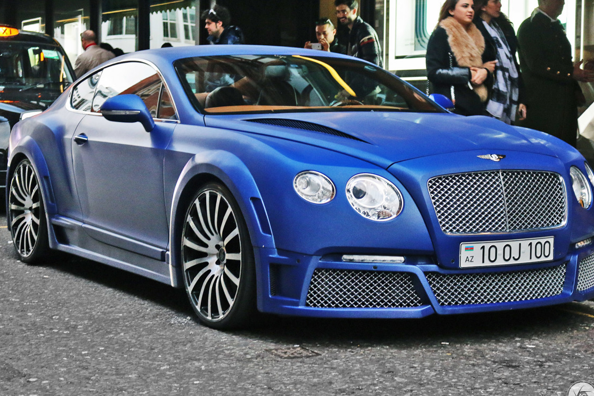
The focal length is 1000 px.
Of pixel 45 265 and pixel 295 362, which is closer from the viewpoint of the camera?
pixel 295 362

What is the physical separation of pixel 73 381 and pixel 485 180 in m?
1.97

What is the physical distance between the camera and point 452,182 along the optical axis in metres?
4.39

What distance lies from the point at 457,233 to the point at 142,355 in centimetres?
145

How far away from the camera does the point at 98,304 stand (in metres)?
5.38

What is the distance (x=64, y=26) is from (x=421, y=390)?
55.3ft

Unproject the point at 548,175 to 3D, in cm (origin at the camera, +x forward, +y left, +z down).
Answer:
(464, -117, -10)

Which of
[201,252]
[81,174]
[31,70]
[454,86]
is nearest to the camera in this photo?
[201,252]

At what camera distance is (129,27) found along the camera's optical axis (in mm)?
16730

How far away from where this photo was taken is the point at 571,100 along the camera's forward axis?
32.5ft

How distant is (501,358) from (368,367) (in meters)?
0.58

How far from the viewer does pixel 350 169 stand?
4322 mm

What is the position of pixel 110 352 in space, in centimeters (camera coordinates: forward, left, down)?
(432, 81, 67)

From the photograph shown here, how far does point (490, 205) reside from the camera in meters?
4.42

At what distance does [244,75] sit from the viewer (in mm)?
5481

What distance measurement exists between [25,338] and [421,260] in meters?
1.85

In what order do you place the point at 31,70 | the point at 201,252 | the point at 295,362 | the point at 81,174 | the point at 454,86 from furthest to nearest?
1. the point at 31,70
2. the point at 454,86
3. the point at 81,174
4. the point at 201,252
5. the point at 295,362

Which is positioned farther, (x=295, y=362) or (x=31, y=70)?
(x=31, y=70)

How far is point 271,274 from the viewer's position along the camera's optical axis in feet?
14.4

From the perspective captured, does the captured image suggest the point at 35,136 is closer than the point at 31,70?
Yes

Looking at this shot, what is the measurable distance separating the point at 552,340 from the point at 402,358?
2.56 ft

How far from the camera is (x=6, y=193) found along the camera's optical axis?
278 inches

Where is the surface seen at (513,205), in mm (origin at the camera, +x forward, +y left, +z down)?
(4481, -977, 34)
